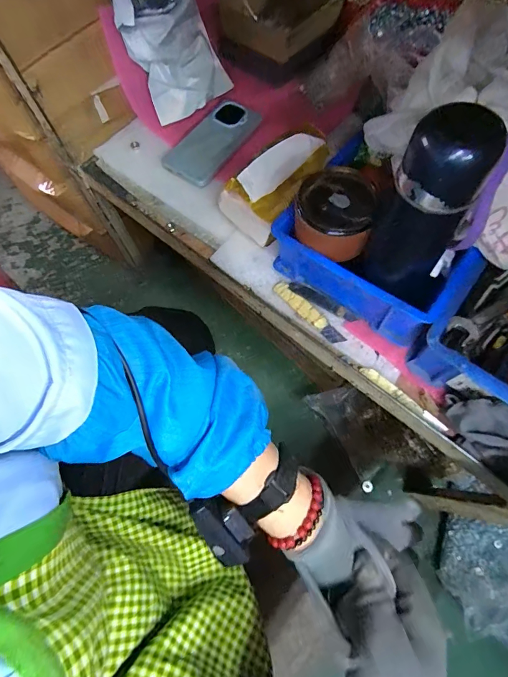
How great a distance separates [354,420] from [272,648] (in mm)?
392

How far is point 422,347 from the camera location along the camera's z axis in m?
0.423

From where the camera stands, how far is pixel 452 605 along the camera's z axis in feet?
2.099

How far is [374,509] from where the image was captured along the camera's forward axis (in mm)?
386

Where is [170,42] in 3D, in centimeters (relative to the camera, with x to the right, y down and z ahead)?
(-11.4, -41.0, 46.8)

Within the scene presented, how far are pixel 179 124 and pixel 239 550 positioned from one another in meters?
0.571

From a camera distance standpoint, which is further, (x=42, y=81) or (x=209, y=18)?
(x=209, y=18)

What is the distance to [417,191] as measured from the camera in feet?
0.884

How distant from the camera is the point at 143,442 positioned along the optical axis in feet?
0.948

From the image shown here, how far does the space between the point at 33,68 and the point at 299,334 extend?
47.4 centimetres

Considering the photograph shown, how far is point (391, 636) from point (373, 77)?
640mm

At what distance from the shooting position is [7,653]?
0.181 metres

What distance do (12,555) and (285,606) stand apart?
59.4 centimetres

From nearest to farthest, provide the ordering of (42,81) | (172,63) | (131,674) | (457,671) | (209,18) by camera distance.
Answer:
(131,674), (42,81), (172,63), (209,18), (457,671)

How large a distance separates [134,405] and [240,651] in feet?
1.087

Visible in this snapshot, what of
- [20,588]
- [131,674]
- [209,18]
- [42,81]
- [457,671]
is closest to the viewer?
[20,588]

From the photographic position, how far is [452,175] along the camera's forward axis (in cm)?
25.3

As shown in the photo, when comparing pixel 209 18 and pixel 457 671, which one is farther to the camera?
pixel 457 671

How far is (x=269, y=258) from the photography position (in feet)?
1.584

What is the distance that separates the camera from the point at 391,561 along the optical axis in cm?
32.6

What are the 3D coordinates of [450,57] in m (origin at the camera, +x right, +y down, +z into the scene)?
(0.177, -0.256, 0.316)

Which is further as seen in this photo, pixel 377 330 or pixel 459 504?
pixel 459 504

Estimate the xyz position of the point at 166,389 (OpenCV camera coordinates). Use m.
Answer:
(-0.064, 0.035, 0.273)
